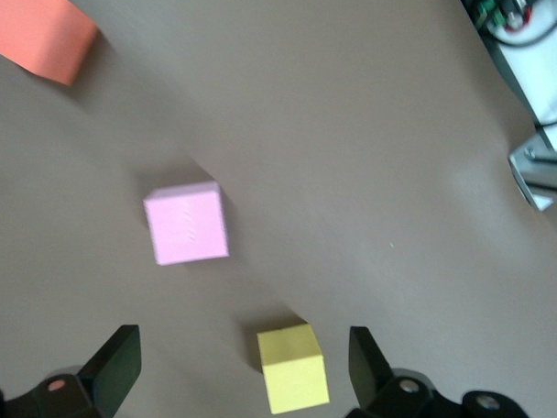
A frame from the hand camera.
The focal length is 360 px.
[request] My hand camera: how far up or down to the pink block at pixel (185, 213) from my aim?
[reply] 48 millimetres up
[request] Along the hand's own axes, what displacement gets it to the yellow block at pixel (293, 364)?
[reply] 37 millimetres right; 108 millimetres down; 185 millimetres forward
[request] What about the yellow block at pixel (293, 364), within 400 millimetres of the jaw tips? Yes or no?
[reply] yes
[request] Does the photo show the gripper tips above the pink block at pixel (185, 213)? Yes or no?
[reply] no
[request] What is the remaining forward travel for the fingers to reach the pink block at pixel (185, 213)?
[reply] around 154 millimetres
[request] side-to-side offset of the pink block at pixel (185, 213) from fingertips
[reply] 62 millimetres left
